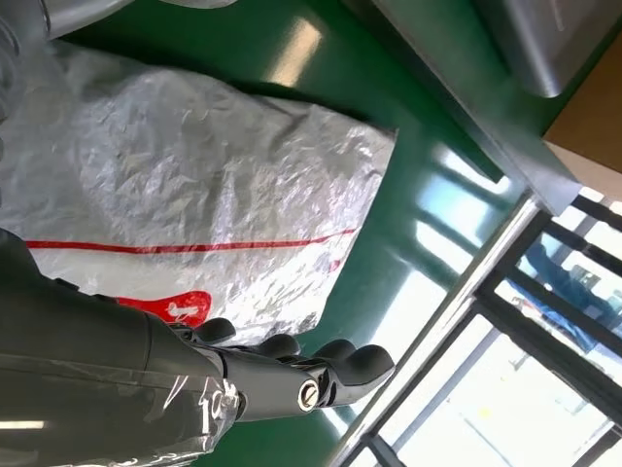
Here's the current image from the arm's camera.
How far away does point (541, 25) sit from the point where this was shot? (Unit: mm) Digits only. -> 266
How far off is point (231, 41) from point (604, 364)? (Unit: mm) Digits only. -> 3089
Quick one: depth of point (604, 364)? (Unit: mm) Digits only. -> 2584
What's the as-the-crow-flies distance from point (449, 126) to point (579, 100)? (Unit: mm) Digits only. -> 148
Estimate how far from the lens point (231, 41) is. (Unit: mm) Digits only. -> 215
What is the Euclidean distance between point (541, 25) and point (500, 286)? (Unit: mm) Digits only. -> 3027
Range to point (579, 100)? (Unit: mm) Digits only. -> 421
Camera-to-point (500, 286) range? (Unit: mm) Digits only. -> 3011
